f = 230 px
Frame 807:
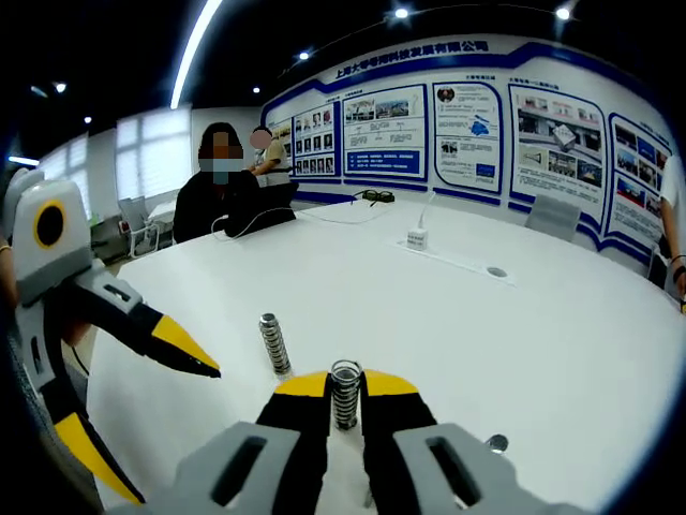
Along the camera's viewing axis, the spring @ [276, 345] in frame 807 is 0.16 m out.
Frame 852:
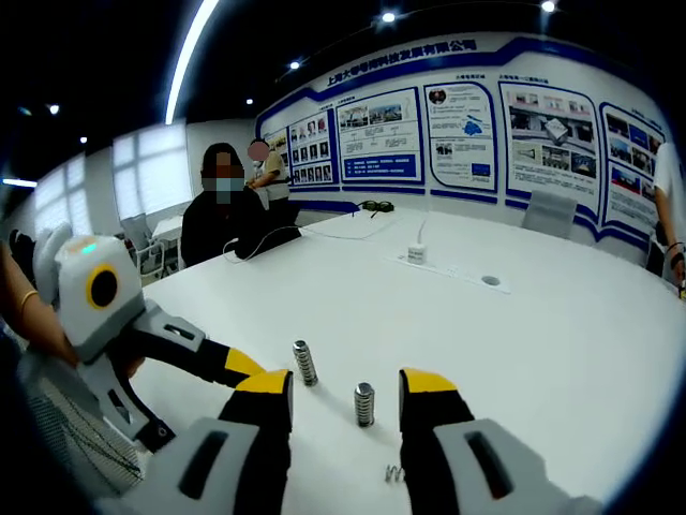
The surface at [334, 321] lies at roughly 0.32 m from the camera.
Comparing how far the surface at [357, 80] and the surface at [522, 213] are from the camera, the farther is the surface at [357, 80].
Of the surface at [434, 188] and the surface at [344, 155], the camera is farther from the surface at [344, 155].
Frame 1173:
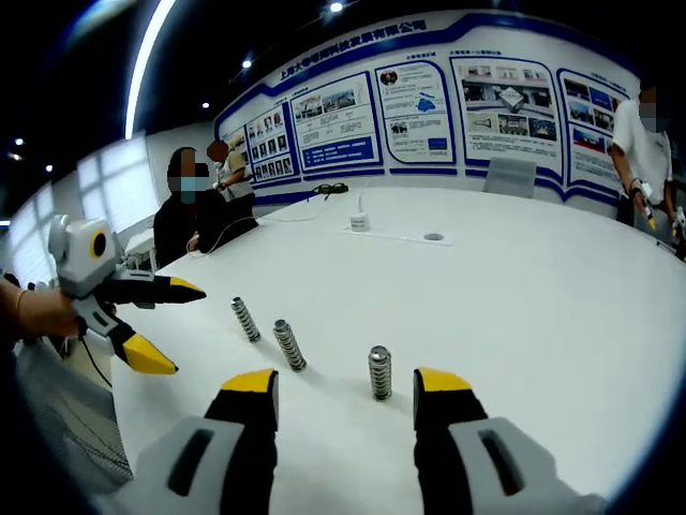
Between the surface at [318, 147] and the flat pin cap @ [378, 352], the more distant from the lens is the surface at [318, 147].
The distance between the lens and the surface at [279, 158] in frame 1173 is 2.95 m.
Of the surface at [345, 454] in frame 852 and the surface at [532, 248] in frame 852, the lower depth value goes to the surface at [345, 454] in frame 852.
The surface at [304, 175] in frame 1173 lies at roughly 2.85 m from the camera.
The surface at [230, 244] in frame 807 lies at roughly 0.50 m from the camera.
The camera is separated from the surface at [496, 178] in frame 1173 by 1.29 m.
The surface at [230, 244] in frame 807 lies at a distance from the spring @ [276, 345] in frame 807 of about 0.42 m.
